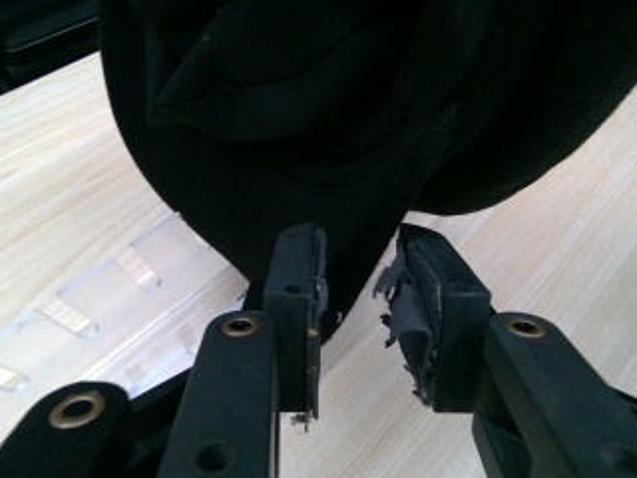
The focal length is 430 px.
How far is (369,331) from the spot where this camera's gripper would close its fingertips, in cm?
14.9

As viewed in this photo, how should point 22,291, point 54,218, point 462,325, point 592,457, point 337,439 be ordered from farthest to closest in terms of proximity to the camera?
point 54,218 → point 22,291 → point 337,439 → point 462,325 → point 592,457

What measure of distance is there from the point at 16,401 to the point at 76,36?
992 mm

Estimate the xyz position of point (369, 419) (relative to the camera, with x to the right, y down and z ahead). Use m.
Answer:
(0.027, 0.095, 0.226)

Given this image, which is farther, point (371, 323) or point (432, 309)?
point (371, 323)

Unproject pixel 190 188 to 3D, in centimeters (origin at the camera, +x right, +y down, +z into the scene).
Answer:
(-5.6, -2.2, 19.1)

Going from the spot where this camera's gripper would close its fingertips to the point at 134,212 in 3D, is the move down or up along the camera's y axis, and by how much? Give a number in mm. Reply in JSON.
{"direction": "up", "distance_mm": 27}

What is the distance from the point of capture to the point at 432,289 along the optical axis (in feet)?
0.270

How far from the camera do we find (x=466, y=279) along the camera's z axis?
81 mm

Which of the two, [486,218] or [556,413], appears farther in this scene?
[486,218]

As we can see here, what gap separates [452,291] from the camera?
0.252ft

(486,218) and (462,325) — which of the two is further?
(486,218)

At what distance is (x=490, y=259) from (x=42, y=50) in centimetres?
105.1

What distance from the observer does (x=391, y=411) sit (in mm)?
227

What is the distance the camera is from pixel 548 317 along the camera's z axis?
0.832 feet

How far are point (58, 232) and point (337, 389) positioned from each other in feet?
0.741

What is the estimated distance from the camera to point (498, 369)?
0.068 metres

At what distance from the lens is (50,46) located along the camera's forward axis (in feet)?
3.072

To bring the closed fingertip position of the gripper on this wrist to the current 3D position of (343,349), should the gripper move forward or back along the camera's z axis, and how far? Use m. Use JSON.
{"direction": "forward", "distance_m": 0.135}

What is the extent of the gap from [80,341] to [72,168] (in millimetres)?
181

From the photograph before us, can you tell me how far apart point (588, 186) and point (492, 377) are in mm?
299

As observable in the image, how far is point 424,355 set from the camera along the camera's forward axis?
0.268 feet

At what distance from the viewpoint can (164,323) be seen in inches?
10.16

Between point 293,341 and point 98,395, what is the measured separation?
32 mm

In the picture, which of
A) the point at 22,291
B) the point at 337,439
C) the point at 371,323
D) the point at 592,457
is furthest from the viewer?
the point at 22,291

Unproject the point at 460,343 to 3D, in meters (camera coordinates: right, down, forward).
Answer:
(0.026, 0.019, 0.078)

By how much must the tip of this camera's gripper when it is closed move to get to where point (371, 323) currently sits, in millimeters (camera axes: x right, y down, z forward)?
(21, 43, 143)
